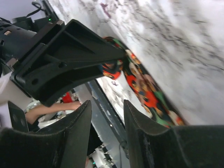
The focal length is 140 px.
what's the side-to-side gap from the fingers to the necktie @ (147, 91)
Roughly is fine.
For the necktie @ (147, 91): 5 cm to the right.
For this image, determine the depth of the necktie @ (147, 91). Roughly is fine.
Somewhere near 17 cm.
